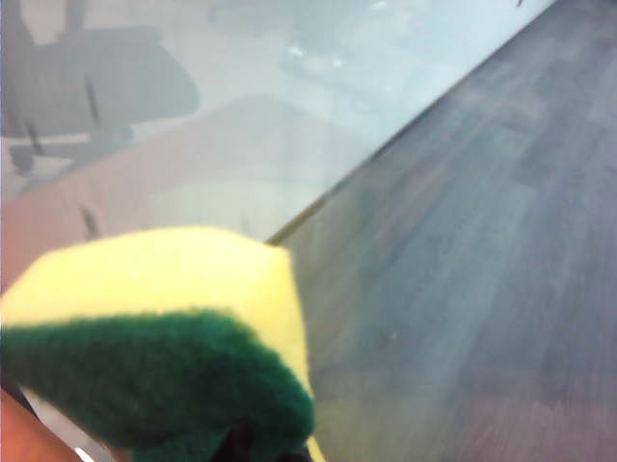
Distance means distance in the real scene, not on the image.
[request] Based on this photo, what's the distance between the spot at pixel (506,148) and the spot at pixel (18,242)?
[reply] Around 2.18 m, point to point.
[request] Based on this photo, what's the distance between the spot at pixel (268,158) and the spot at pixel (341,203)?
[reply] Around 0.64 m, point to point.
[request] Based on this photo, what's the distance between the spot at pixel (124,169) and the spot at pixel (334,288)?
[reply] Around 0.79 m, point to point.
